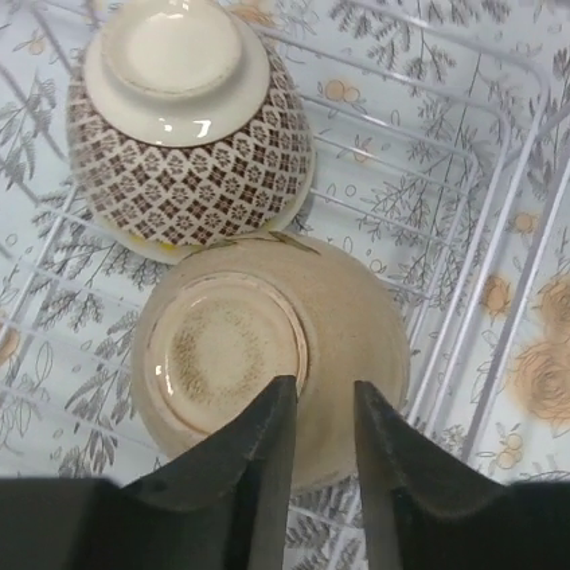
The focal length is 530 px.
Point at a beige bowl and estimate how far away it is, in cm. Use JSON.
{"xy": [265, 305], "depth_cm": 17.8}
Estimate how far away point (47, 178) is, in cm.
29.5
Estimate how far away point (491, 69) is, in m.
0.305
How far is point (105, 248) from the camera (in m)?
0.288
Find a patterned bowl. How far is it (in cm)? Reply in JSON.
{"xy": [194, 153], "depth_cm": 20.6}
